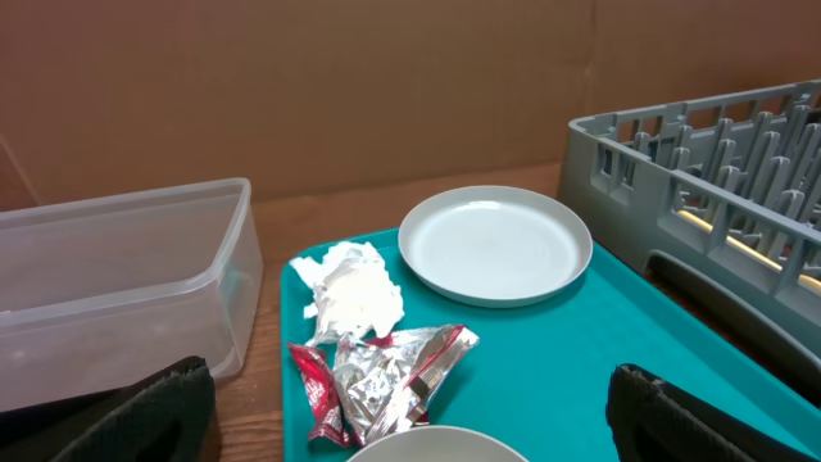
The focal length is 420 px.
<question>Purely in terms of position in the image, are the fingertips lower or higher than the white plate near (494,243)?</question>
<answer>Lower</answer>
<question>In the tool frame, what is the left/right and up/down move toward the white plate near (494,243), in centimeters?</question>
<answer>8.7 centimeters to the right; 13.5 centimeters down</answer>
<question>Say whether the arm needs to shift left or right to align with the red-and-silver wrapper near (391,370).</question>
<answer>Left</answer>
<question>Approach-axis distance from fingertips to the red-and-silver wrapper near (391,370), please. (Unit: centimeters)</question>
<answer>13.6 centimeters</answer>
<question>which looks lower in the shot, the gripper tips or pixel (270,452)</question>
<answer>Pixel (270,452)</answer>
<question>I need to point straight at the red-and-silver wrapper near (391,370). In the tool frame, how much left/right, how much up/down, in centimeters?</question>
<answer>1.3 centimeters to the left; 13.0 centimeters down</answer>
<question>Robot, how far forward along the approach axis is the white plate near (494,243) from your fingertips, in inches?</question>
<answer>12.9 inches</answer>
